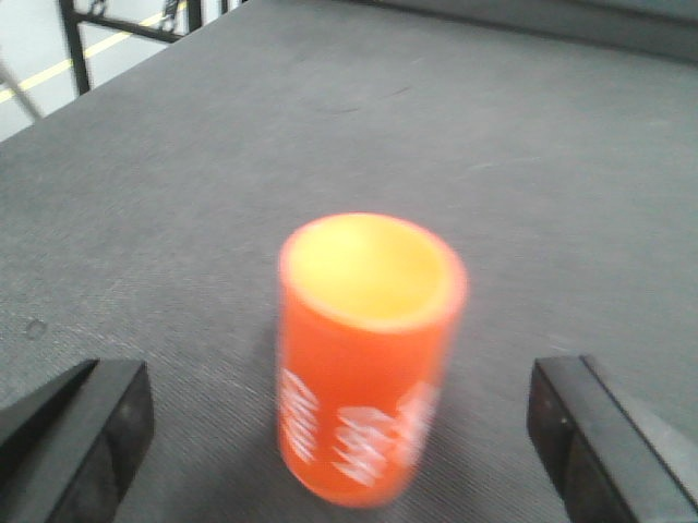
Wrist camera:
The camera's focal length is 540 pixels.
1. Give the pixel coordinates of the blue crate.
I don't see the blue crate anywhere in the frame.
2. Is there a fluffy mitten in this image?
No.
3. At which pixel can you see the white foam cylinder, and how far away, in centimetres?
The camera can't see the white foam cylinder from here.
